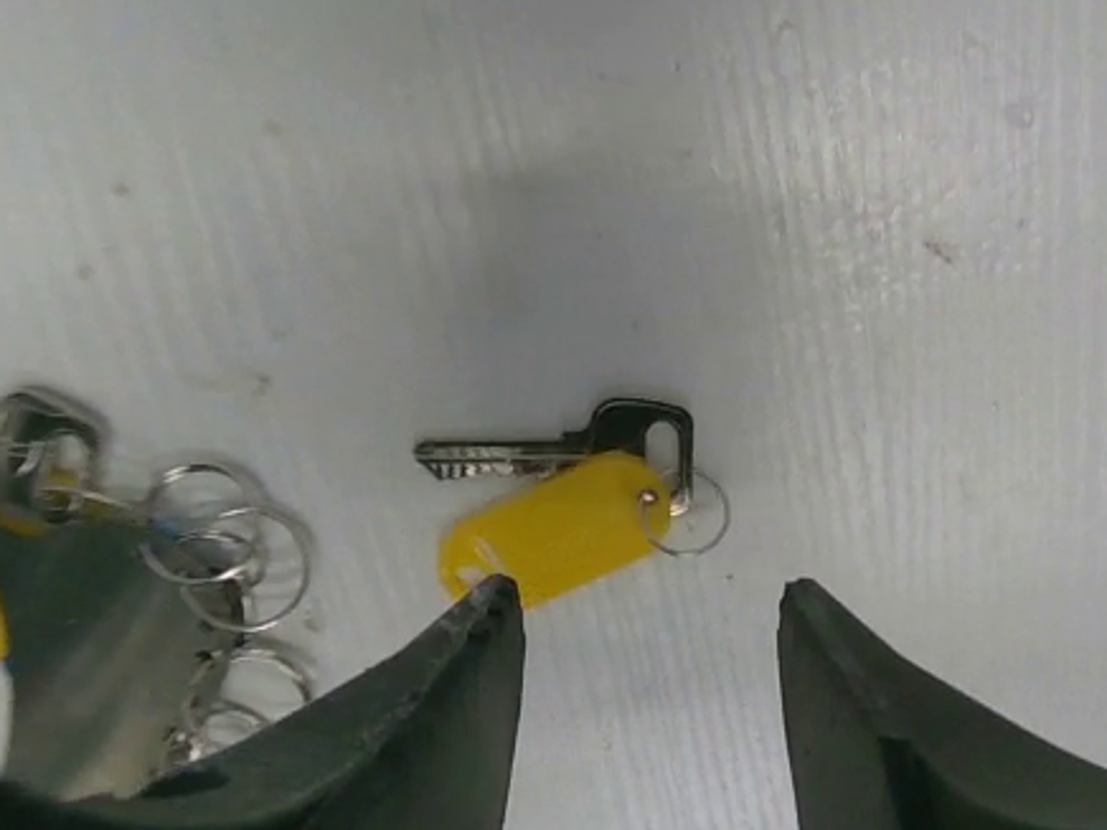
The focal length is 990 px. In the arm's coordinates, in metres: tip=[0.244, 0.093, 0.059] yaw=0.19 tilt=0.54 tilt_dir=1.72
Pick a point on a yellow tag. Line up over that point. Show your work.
Yellow tag: at (575, 526)
Going straight down, the gripper lands at: (648, 503)
Gap right in the image ≈ -0.014 m
Gap up in the image ≈ -0.005 m
Image right, in the arm's axes = (cos(yaw), sin(yaw)) = (cos(0.19), sin(0.19)) = (0.982, 0.189)
Image up, in the arm's axes = (-sin(yaw), cos(yaw)) = (-0.189, 0.982)
Move = gap right × image right + gap up × image up = -0.014 × (0.982, 0.189) + (-0.005) × (-0.189, 0.982) = (-0.013, -0.008) m
New position = tip + move = (0.244, 0.093) + (-0.013, -0.008) = (0.231, 0.085) m
Distance to move = √((-0.013)² + (-0.008)²) = 0.015 m
Lined up already (within 0.02 m)? 0.015 < 0.02, so yes
